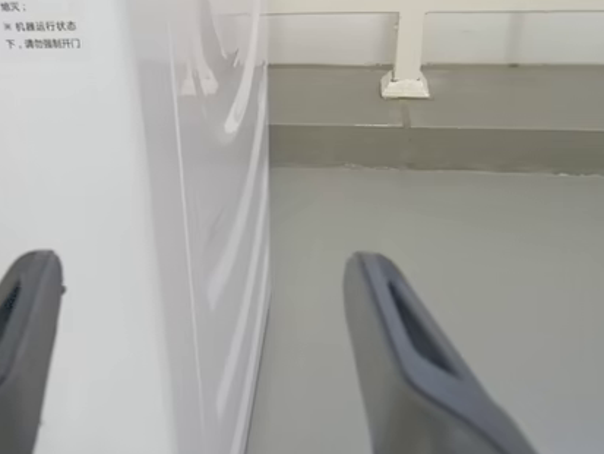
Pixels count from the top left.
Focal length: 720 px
Query: is point (76,110) more distant from the lens than point (514,183)
Result: No.
Query: What's the distance to point (530,274) from the camera position?
Result: Approximately 934 mm.
Query: From the viewpoint of this shot, is point (518,112) under 2300 mm away?
Result: Yes.
Query: What's the depth to point (62,18)?
Result: Approximately 245 mm.
Query: For this image, determine the depth of point (505,155).
Result: Approximately 1134 mm.
